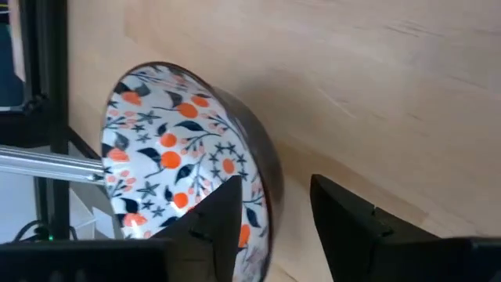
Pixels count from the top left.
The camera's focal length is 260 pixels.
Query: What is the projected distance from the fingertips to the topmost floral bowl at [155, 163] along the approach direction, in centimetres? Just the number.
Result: 4.9
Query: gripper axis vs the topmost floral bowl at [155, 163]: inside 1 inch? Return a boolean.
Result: False
